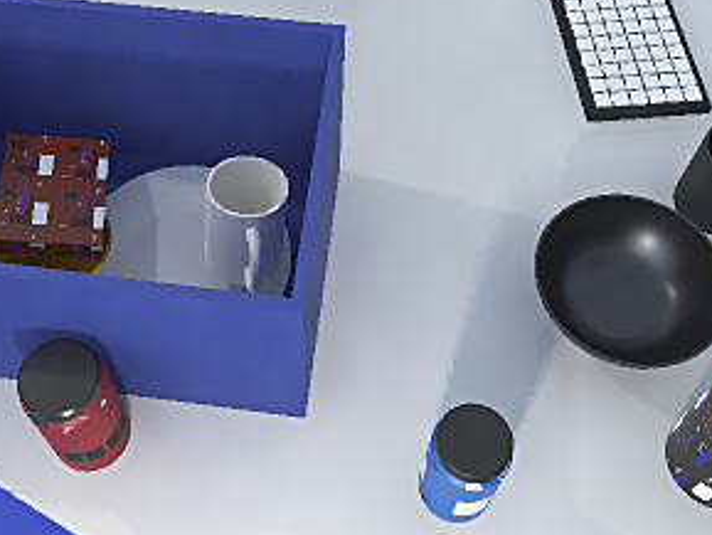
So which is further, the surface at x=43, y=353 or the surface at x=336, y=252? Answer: The surface at x=336, y=252
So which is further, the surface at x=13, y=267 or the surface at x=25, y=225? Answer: The surface at x=25, y=225
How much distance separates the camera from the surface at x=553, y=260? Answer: 91.0 cm
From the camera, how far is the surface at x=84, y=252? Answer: 85.4 cm
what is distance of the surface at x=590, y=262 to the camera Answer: 93.3 cm
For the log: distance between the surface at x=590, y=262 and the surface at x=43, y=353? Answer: 50.6 cm
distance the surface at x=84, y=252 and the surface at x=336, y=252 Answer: 23.7 cm
